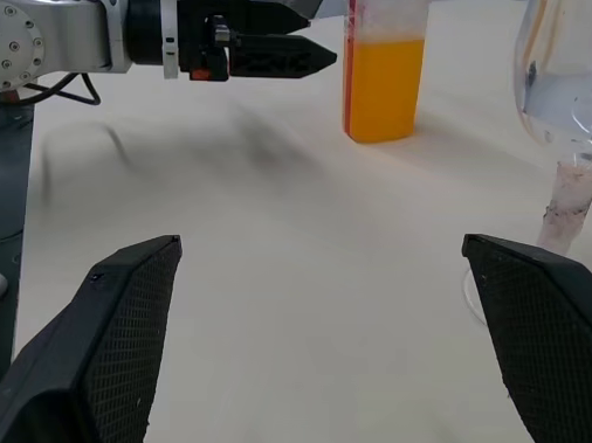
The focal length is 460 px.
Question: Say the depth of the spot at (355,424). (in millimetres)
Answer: Looking through the camera, the spot at (355,424) is about 185 millimetres away.

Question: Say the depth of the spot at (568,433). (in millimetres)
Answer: Looking through the camera, the spot at (568,433) is about 71 millimetres away.

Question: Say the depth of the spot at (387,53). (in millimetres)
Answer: Looking through the camera, the spot at (387,53) is about 349 millimetres away.

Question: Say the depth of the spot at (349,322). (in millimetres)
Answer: Looking through the camera, the spot at (349,322) is about 229 millimetres away.

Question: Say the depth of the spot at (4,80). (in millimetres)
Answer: Looking through the camera, the spot at (4,80) is about 291 millimetres away.

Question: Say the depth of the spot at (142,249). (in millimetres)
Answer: Looking through the camera, the spot at (142,249) is about 89 millimetres away.

